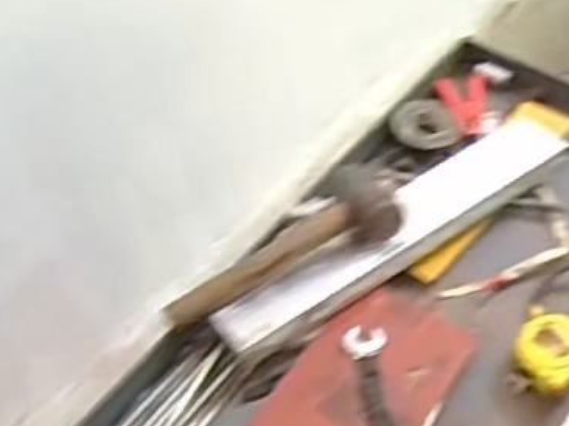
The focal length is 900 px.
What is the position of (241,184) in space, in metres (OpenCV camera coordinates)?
(-0.074, -0.051, 1.678)

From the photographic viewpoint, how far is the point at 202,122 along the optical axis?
1.607m

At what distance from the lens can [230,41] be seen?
1.615m

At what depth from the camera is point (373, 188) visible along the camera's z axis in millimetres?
889

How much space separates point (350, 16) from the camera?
5.789 feet

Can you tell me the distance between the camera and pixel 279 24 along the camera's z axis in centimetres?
167.0

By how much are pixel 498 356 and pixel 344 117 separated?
1027mm

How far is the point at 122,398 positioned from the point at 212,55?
844 millimetres

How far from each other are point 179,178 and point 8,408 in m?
0.456

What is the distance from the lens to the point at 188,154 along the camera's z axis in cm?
159.3

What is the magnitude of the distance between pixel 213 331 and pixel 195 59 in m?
0.775

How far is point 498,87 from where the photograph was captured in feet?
3.508

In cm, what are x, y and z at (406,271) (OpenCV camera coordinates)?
(12.1, 5.8, 89.1)

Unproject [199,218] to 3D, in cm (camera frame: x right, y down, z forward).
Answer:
(-14.4, 1.1, 161.6)

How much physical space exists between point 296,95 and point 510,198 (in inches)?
33.23

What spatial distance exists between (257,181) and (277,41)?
0.257 m

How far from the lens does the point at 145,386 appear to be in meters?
0.884

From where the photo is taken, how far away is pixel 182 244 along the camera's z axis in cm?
159.1
